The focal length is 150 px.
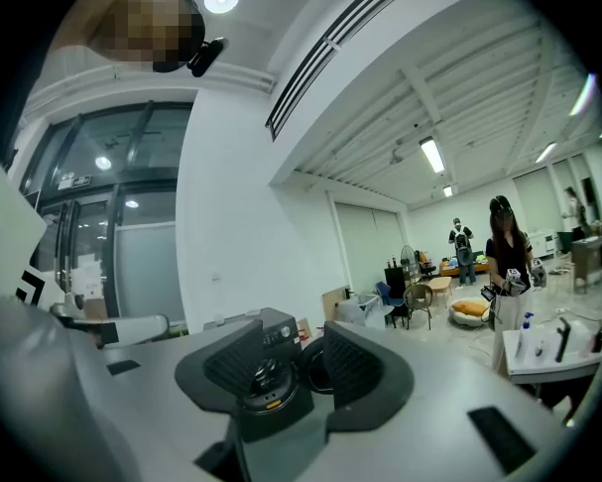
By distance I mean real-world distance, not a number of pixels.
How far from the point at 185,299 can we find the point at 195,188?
114.6 centimetres

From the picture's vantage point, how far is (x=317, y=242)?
2.159m

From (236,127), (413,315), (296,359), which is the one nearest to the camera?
(296,359)

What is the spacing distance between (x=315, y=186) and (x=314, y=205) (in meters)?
0.340

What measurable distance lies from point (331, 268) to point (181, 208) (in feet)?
6.736

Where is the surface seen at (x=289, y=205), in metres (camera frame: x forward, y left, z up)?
(2.027, 0.163, 0.485)

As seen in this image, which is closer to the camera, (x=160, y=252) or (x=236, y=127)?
(x=160, y=252)

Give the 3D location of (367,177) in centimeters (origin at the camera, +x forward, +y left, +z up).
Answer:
(262.0, -126.3, 122.1)

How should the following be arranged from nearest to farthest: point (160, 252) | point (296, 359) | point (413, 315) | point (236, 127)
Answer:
point (296, 359), point (160, 252), point (236, 127), point (413, 315)

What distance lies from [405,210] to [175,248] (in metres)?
6.250

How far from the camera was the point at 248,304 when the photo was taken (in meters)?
1.433

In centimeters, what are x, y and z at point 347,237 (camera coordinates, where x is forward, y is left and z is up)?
(278.3, -88.5, 6.8)

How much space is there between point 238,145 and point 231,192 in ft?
2.617

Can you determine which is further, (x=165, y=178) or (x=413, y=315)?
(x=413, y=315)

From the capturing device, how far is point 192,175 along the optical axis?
4.559 ft

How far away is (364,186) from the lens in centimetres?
304.1

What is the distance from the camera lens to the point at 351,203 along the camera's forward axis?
308.2 centimetres

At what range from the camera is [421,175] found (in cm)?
266.0

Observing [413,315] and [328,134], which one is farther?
[413,315]

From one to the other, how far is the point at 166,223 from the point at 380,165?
126.79 inches

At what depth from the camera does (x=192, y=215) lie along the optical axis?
4.341 feet

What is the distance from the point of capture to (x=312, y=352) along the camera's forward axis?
770 mm

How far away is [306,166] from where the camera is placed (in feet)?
6.757
